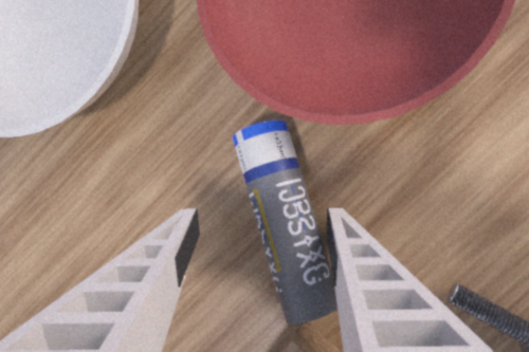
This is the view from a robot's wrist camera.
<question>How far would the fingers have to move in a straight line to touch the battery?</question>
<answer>16 mm</answer>
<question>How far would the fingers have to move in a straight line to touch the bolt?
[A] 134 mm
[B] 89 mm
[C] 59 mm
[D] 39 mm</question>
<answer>B</answer>
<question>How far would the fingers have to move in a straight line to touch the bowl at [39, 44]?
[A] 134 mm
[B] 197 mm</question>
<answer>A</answer>
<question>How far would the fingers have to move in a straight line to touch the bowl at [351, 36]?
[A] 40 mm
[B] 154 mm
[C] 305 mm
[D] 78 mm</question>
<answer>D</answer>
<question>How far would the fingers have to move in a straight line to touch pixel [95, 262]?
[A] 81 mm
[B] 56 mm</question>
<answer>A</answer>
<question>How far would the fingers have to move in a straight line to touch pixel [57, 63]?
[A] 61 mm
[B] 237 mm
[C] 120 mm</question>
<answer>C</answer>
